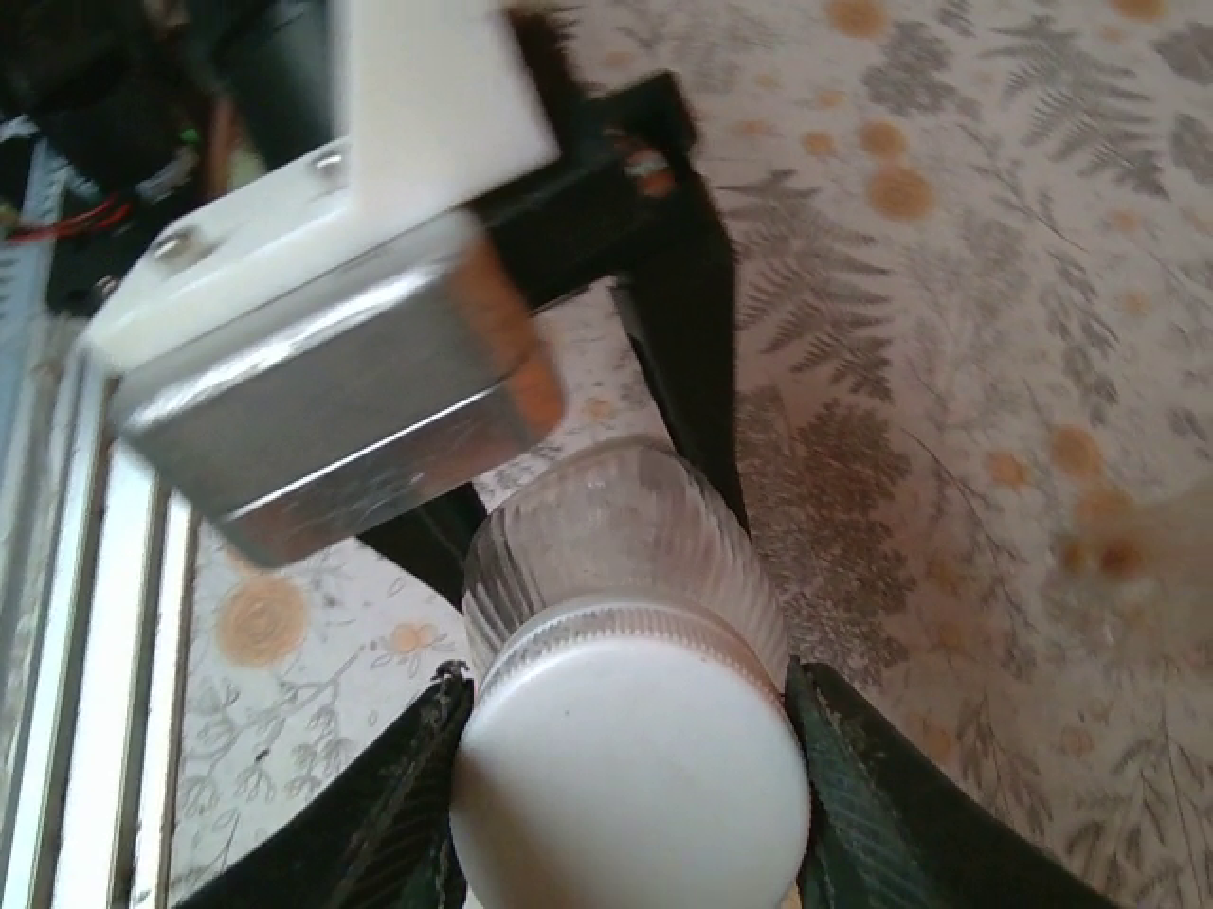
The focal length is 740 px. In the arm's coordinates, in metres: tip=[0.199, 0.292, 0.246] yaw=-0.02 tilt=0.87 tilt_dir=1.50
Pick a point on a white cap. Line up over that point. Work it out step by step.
White cap: at (632, 777)
Going straight down, the gripper lands at: (624, 708)
Error right in the image ≈ 0.000 m
Error up in the image ≈ -0.009 m
Image right, in the arm's axes = (cos(yaw), sin(yaw)) = (cos(-0.02), sin(-0.02)) = (1.000, -0.020)
Image up, in the arm's axes = (-sin(yaw), cos(yaw)) = (0.020, 1.000)
Move = error right · image right + error up · image up = 0.000 · (1.000, -0.020) + (-0.009) · (0.020, 1.000) = (0.000, -0.009) m
Target = tip + move = (0.199, 0.292) + (0.000, -0.009) = (0.199, 0.283) m
Distance to move = √(0.000² + (-0.009)²) = 0.009 m
Lined up to begin with (within 0.02 m)? 0.009 < 0.02, so yes
